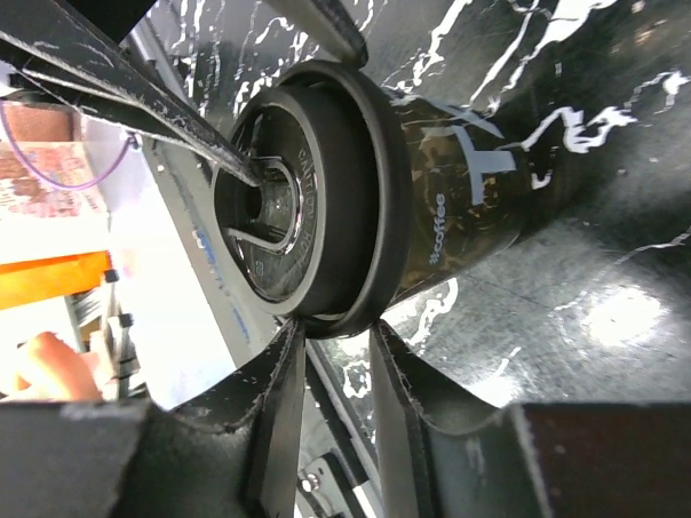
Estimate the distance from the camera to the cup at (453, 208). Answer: about 13.9 centimeters
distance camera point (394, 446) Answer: about 8.0 centimeters
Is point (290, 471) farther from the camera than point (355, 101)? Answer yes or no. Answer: no
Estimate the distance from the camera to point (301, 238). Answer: about 13.1 centimeters
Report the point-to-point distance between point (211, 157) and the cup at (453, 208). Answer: about 7.5 centimeters
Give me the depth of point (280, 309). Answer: about 13.8 centimeters
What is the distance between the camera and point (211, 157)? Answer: about 13.4 centimeters
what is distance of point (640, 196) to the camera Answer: about 15.6 centimeters
